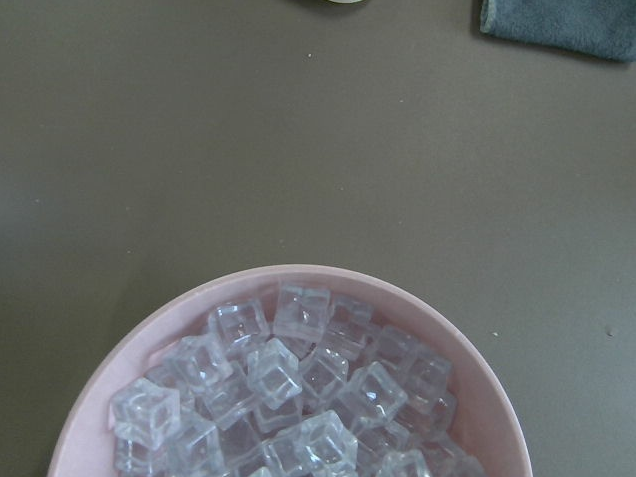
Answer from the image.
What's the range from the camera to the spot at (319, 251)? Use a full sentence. The spot at (319, 251) sits 0.302 metres from the camera.
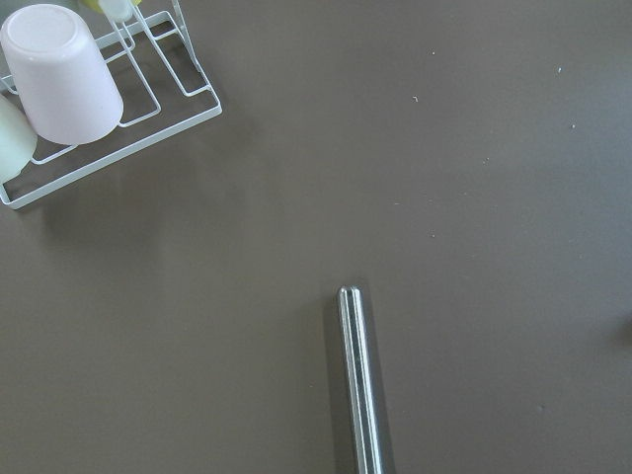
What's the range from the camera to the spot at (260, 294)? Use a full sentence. The spot at (260, 294) sits 0.440 metres from the camera.
